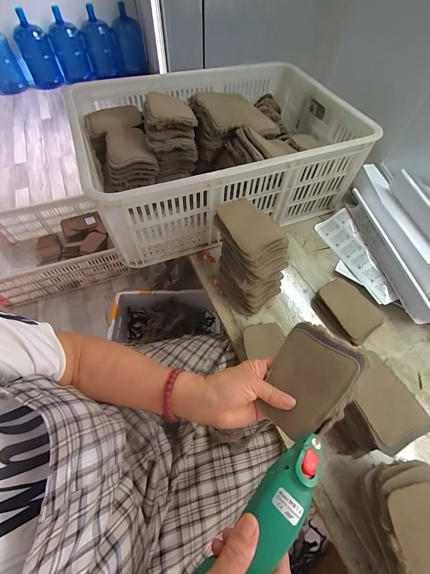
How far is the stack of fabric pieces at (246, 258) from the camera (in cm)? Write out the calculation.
Opposite edges: (243, 198), (249, 316)
Actual span: about 22.7 cm
Span in pixels = sqrt((249 - 243)^2 + (316 - 198)^2) = 118 px
Focal length: about 250 px
Distance from the camera = focal length * actual span / span in pixels = 250 * 22.7 / 118 = 48.1 cm
